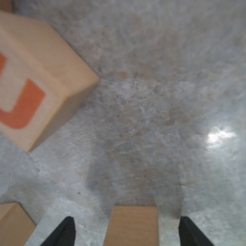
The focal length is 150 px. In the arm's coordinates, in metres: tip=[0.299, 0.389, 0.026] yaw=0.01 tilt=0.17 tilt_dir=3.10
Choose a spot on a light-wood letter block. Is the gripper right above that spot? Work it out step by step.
Light-wood letter block: at (131, 232)
Where the gripper would land: (130, 224)
Offset right in the image ≈ 0.002 m
Offset up in the image ≈ 0.003 m
Image right, in the arm's axes = (cos(yaw), sin(yaw)) = (cos(0.01), sin(0.01)) = (1.000, 0.010)
Image up, in the arm's axes = (-sin(yaw), cos(yaw)) = (-0.010, 1.000)
Move = offset right × image right + offset up × image up = 0.002 × (1.000, 0.010) + 0.003 × (-0.010, 1.000) = (0.002, 0.003) m
Goal = tip + move = (0.299, 0.389) + (0.002, 0.003) = (0.301, 0.392) m
Distance to move = √(0.002² + 0.003²) = 0.004 m
Lined up (within 0.02 m)? 0.004 < 0.02, so yes
